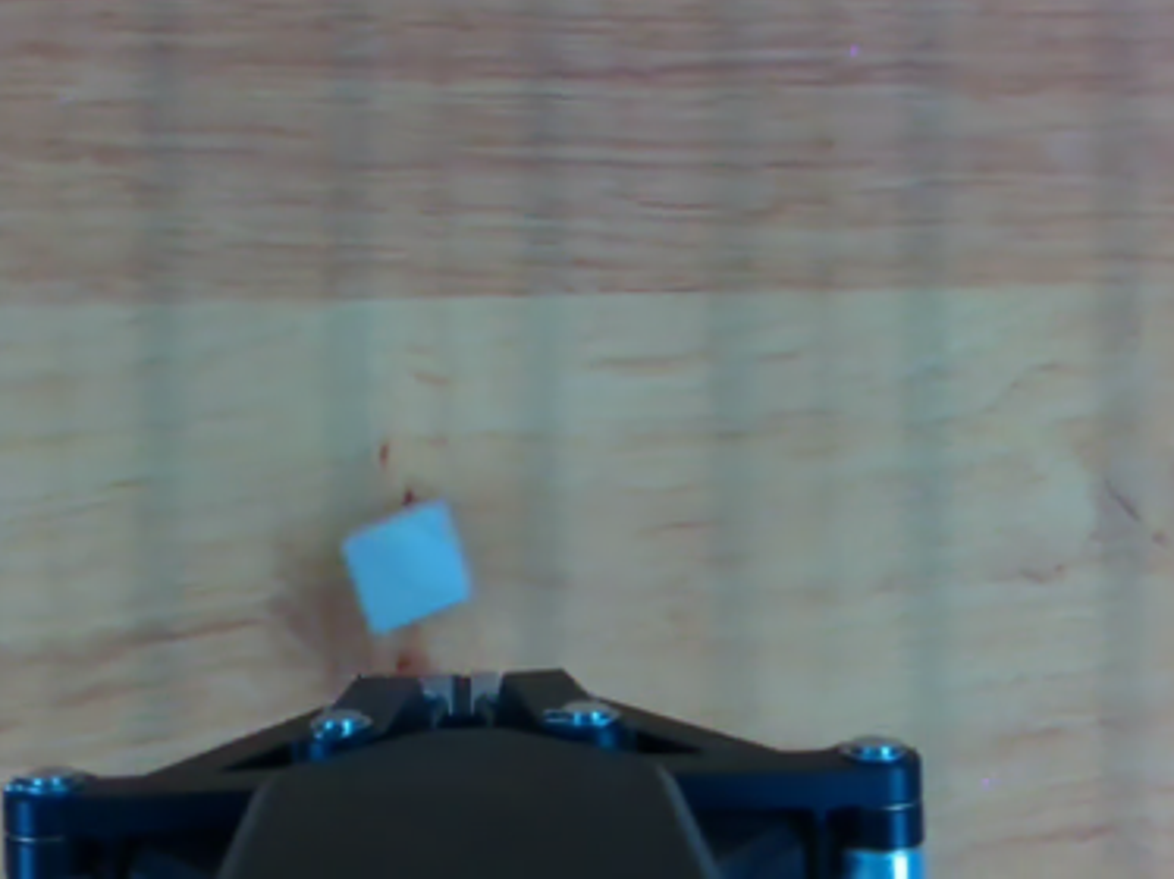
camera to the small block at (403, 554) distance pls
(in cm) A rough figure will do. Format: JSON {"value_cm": 30}
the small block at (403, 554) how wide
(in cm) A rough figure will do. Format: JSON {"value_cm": 2}
